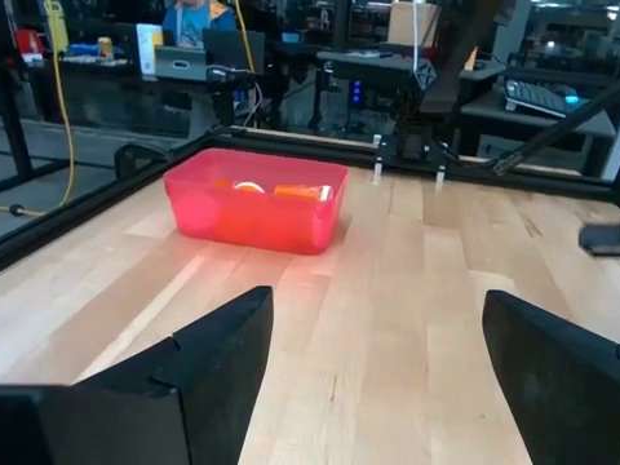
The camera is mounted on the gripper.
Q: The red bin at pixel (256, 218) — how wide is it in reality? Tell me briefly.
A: The width across the red bin at pixel (256, 218) works out to 180 mm.
